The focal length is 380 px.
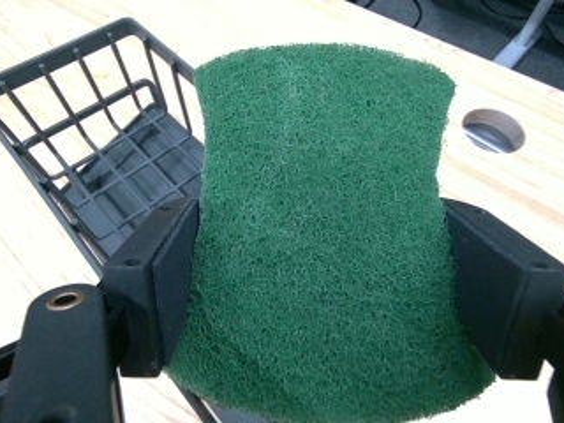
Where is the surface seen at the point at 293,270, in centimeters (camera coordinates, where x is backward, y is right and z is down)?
(-8.1, 0.2, 1.2)

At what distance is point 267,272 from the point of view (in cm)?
8.2

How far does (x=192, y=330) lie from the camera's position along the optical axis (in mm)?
86

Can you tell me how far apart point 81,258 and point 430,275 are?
0.232 meters

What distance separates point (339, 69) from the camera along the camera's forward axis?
8.2 centimetres

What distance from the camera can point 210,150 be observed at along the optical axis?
90 mm

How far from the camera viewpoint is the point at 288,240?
8.2cm

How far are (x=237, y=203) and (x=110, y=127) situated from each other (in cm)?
26.5

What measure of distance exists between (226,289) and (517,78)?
370 millimetres

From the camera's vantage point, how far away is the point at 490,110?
32.3cm

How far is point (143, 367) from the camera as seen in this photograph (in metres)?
0.072

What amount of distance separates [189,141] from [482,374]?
0.688 ft

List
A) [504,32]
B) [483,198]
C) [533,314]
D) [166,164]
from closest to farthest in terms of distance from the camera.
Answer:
[533,314] → [166,164] → [483,198] → [504,32]

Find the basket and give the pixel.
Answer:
(87, 150)

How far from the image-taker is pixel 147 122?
255mm

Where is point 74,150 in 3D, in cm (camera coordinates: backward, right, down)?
(-29.7, -16.1, -4.7)

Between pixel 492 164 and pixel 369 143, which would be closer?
pixel 369 143
